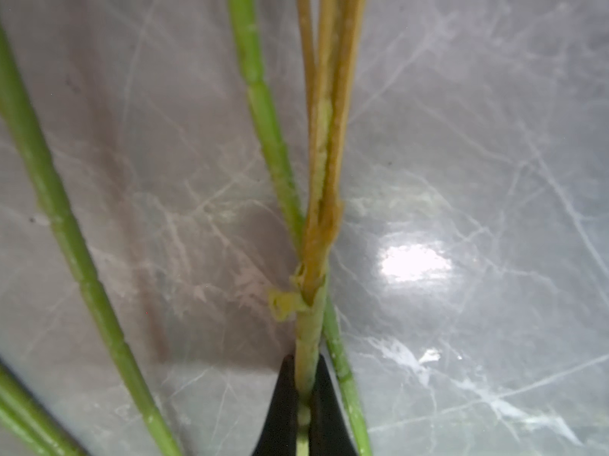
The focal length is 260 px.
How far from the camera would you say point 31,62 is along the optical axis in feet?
0.209

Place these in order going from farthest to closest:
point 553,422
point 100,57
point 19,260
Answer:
point 553,422 → point 19,260 → point 100,57

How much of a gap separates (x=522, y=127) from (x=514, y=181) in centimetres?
1.4

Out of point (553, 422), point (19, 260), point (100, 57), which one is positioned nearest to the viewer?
point (100, 57)

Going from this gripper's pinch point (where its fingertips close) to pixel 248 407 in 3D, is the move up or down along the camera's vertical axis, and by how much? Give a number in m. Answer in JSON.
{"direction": "down", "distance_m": 0.020}

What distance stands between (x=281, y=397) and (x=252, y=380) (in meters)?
0.034

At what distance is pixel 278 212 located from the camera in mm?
77

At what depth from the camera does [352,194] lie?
2.93 inches

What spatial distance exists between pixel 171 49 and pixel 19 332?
0.112 metres

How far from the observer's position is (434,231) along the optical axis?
0.257ft

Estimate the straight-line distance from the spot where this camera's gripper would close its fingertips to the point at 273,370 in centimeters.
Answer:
1.2

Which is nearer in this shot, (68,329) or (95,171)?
(95,171)

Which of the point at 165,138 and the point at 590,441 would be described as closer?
the point at 165,138

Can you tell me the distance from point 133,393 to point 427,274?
0.122m

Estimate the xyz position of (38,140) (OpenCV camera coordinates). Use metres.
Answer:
(-0.074, -0.023, 0.070)

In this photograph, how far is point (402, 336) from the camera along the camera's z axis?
0.304 feet

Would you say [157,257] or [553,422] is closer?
[157,257]

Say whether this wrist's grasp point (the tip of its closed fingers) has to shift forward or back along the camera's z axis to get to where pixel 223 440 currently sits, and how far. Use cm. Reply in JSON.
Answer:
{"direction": "forward", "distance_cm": 2.0}

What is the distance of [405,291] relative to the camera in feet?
0.282

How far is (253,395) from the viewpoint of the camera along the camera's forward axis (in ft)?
0.343

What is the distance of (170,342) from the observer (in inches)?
3.76

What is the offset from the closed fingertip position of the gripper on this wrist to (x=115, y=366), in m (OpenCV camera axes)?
(-0.072, 0.001, 0.005)

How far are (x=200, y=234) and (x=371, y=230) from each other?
0.053 metres

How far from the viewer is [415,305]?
3.46 inches

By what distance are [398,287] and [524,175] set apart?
0.153 ft

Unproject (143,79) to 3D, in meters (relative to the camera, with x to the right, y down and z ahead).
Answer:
(-0.041, -0.036, 0.065)

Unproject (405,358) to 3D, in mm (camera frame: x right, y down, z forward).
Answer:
(38, 46, 96)
